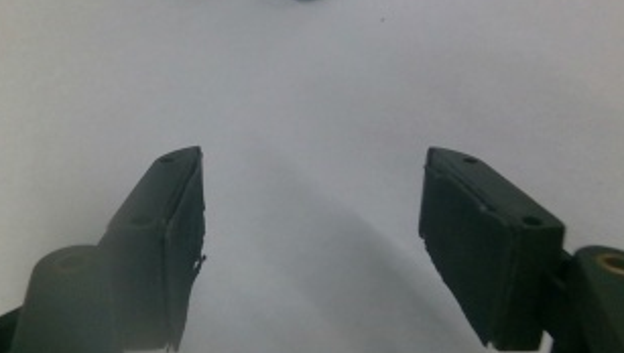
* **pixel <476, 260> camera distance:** 0.078 meters.
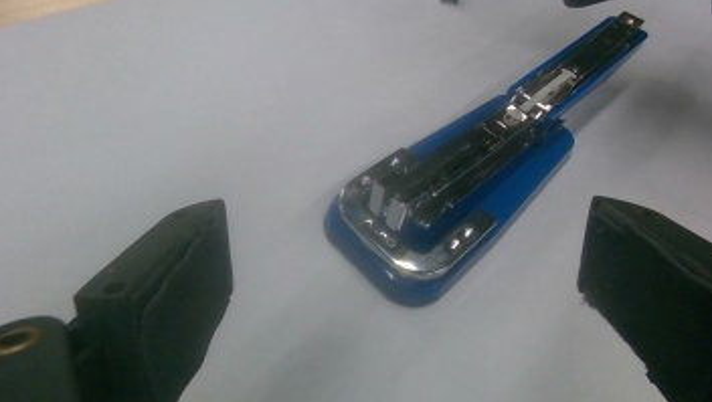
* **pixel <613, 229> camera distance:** 0.081 meters.
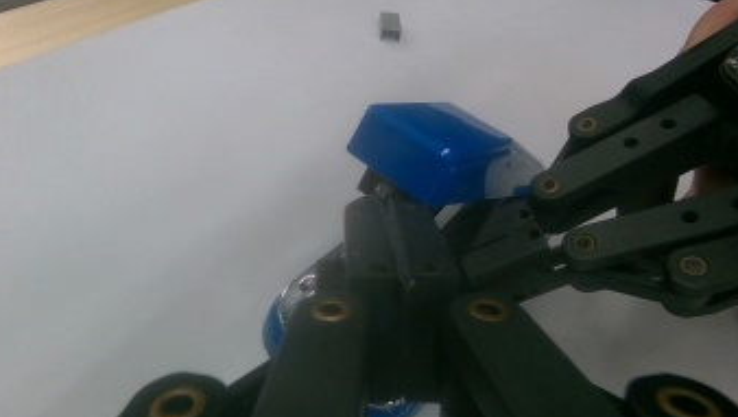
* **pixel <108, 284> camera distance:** 0.165 meters.
